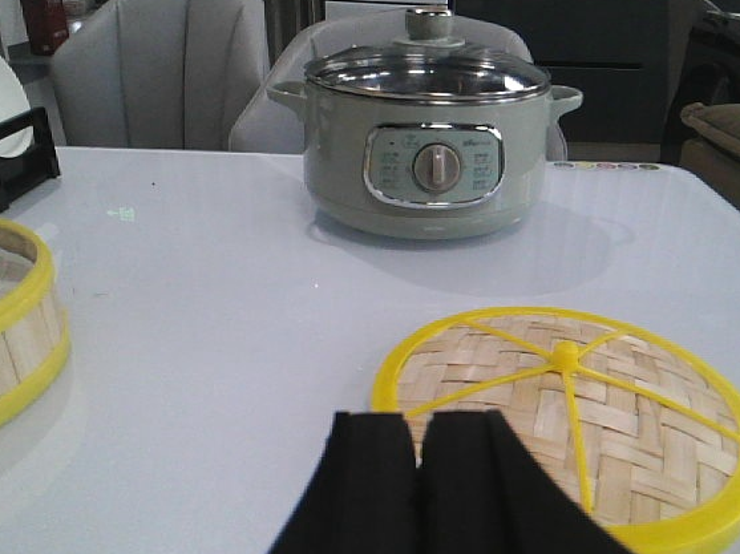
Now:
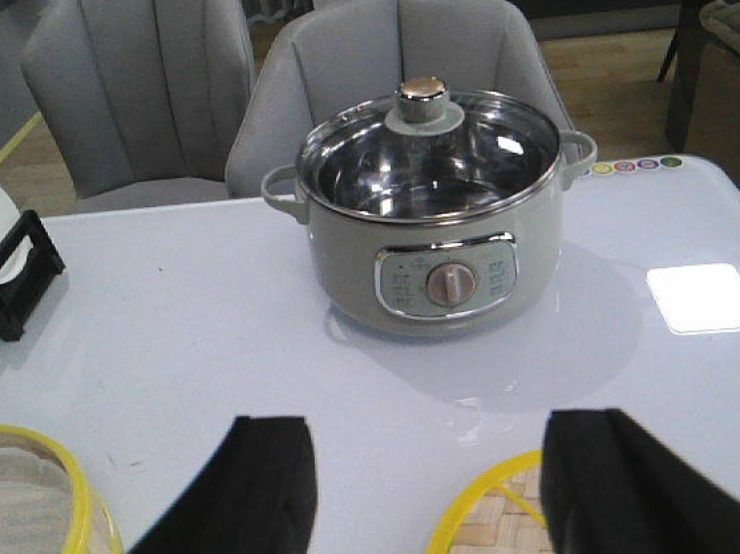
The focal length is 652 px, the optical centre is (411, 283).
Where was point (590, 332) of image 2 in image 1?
[564, 255]
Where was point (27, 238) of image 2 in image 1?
[31, 129]
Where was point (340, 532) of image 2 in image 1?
[299, 355]
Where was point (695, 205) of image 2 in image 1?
[670, 192]
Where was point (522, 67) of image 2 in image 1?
hidden
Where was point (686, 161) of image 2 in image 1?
[662, 168]
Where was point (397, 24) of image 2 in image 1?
hidden
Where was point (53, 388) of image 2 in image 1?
hidden
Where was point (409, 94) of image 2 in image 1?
[418, 11]
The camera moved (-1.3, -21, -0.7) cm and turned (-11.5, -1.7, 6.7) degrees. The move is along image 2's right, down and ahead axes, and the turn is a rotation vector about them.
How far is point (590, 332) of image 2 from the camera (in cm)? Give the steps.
Match in image 1: (564, 255)
Lens distortion: small
With the camera's turn undone = (564, 255) rotated by (11.5, 1.7, -6.7) degrees = (578, 101)
Shift in y = 101 − 332 = -231 px
Pixels from centre = 101 − 283 = -182 px
Depth = (focal length × move down − pixels from centre × move ahead) / shift = (652 × (-21) − (-182) × (-0.7)) / (-231) = (-13692 − 127.4) / (-231) = -13819.4 / (-231) = 59.8 cm
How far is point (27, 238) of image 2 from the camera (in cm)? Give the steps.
Match in image 1: (31, 129)
Lens distortion: small
With the camera's turn undone = (31, 129) rotated by (11.5, 1.7, -6.7) degrees = (10, 35)
Shift in y = 35 − 238 = -203 px
Pixels from centre = 35 − 283 = -248 px
Depth = (focal length × move down − pixels from centre × move ahead) / shift = (652 × (-21) − (-248) × (-0.7)) / (-203) = (-13692 − 173.6) / (-203) = -13865.6 / (-203) = 68.3 cm
